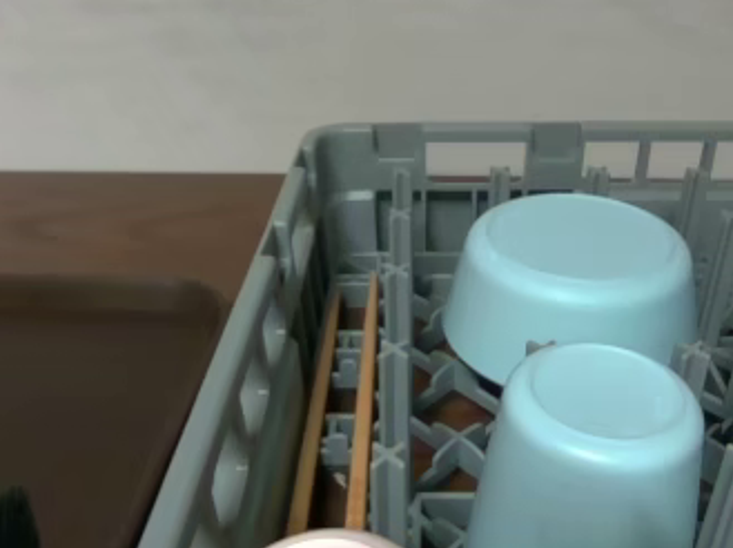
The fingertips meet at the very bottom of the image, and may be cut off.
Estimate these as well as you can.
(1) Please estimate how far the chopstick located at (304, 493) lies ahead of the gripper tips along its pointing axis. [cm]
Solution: Something like 16.2 centimeters.
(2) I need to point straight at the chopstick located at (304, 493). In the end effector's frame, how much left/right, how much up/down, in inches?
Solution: Move 1.7 inches to the left and 5.3 inches down.
